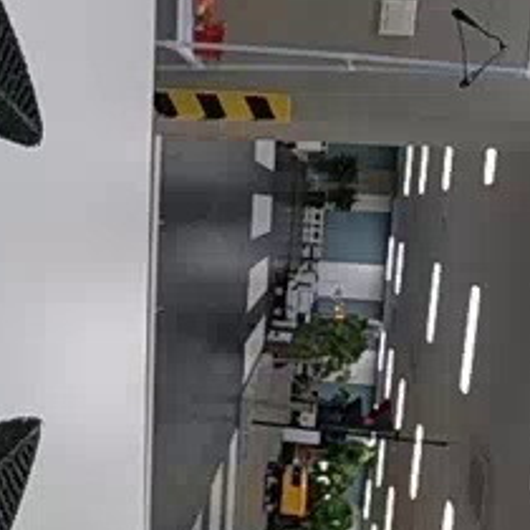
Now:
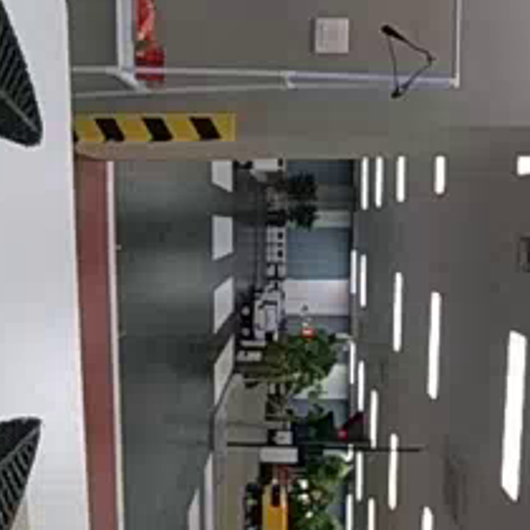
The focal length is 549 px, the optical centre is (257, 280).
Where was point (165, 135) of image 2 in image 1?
[218, 112]
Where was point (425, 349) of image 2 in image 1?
[460, 343]
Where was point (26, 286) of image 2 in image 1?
[104, 284]
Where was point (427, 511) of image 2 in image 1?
[449, 504]
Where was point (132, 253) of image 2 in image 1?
[174, 228]
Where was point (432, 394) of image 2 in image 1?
[464, 390]
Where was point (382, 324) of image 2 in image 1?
[416, 313]
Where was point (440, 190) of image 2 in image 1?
[489, 181]
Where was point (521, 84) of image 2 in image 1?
out of view
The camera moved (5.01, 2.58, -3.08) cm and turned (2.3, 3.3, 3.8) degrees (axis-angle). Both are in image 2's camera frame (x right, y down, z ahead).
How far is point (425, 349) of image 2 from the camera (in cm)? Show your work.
Match in image 1: (460, 343)
Lens distortion: small
Without the rotation = (460, 343) rotated by (-2.3, -3.3, -3.8) degrees = (430, 352)
Parallax in x = 430 - 425 = 5 px, too small to triangulate
Depth by eye ~ 691.9 cm
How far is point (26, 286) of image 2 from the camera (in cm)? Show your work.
Match in image 1: (104, 284)
Lens distortion: small
Without the rotation = (104, 284) rotated by (-2.3, -3.3, -3.8) degrees = (70, 318)
Parallax in x = 70 - 26 = 44 px
Pixels from centre = 70 - 257 = -187 px
Depth = (focal length * move right - pixels from centre * move ahead) / parallax = (549 * 5.01 - (-187) * (-3.08)) / 44 = (2750.49 - 575.96) / 44 = 2174.53 / 44 = 49.4 cm
